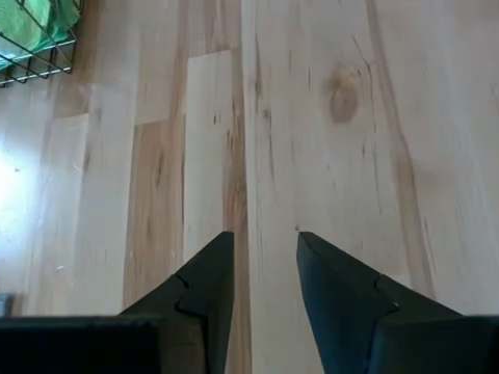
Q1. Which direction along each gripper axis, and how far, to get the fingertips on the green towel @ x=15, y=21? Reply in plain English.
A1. Your fingertips get to the green towel @ x=15, y=21 if you move the hand 20.1 cm left, 9.3 cm up and 21.5 cm forward.

